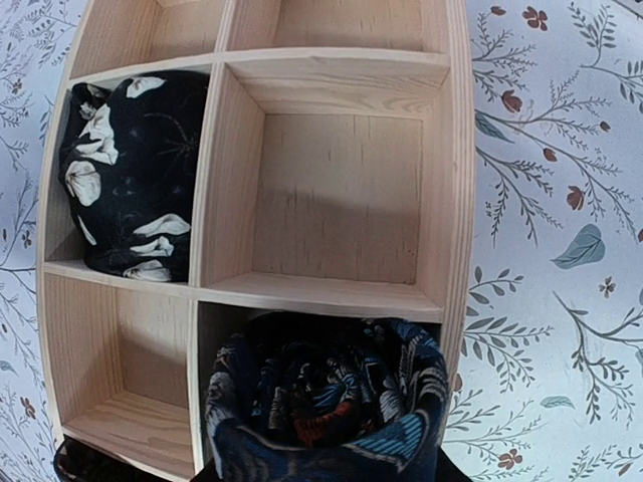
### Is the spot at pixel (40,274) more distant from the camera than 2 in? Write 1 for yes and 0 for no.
1

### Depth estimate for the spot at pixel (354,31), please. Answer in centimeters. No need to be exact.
14

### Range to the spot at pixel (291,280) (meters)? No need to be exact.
0.13

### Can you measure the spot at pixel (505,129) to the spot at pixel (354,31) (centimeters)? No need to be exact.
9

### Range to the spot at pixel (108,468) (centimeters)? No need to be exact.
10

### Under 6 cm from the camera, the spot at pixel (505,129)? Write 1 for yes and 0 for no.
0

